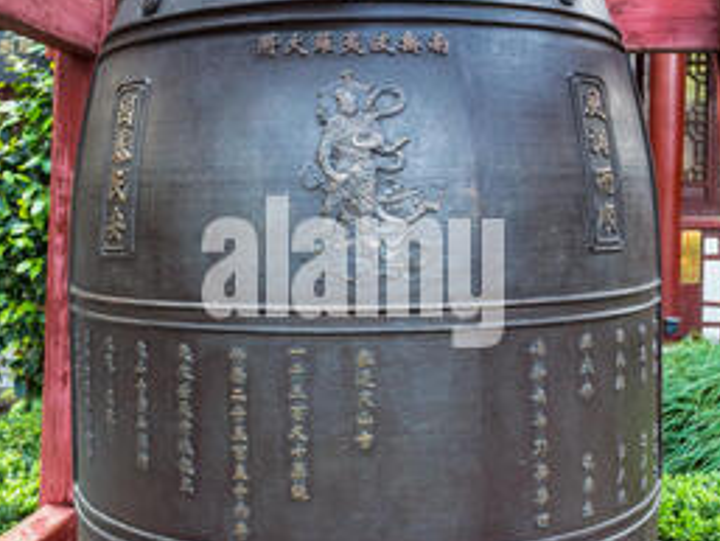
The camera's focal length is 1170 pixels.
How far off is the engraved inscription panel seen at (x=598, y=163) from the large bronze bell seen at (x=365, y=332)? Answer: ~0.56 m
If you measured straight from the spot at pixel (x=231, y=287) to the green leafy plant seen at (x=9, y=217) with a ruler, what would you get? Answer: That's roughly 3.23 m.
From the camera, how far is the engraved inscription panel seen at (x=598, y=163)? Answer: That's 2.16 m.
What is the distance between the spot at pixel (x=329, y=32) and the spot at pixel (x=343, y=91), measured point to point? Answer: Estimated: 0.12 m.
Next: the large bronze bell seen at (x=365, y=332) or the green leafy plant seen at (x=9, y=217), which is closer to the camera? Answer: The large bronze bell, by the look of it.
